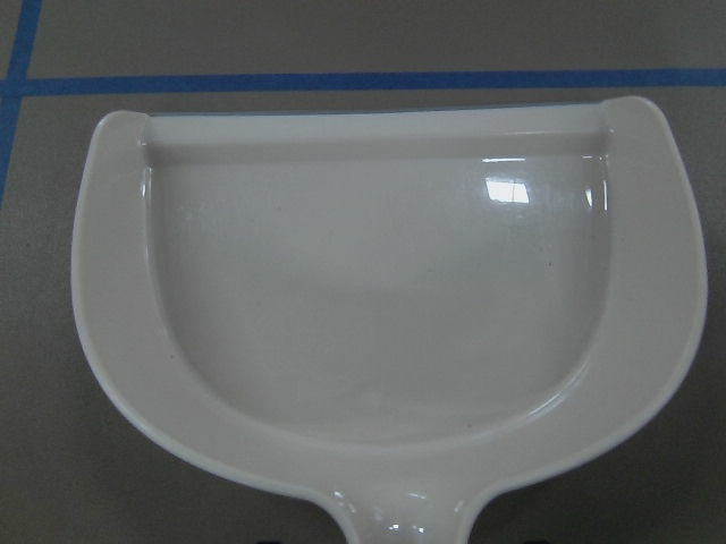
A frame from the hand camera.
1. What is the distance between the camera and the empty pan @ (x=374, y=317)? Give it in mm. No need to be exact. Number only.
219
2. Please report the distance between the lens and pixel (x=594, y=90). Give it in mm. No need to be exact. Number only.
255
